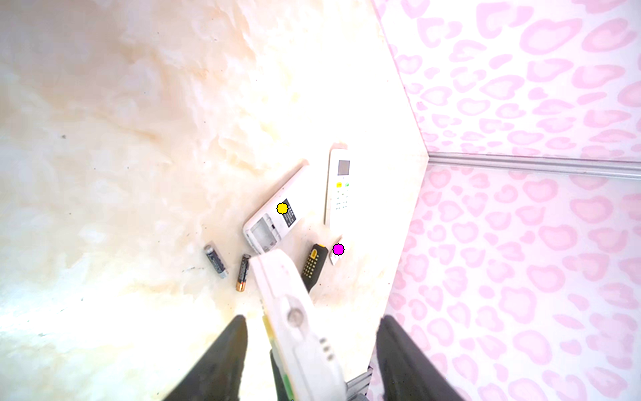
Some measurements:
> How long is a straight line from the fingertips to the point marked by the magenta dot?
361 mm
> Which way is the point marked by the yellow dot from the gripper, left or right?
left
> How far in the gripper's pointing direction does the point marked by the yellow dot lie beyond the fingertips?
201 mm
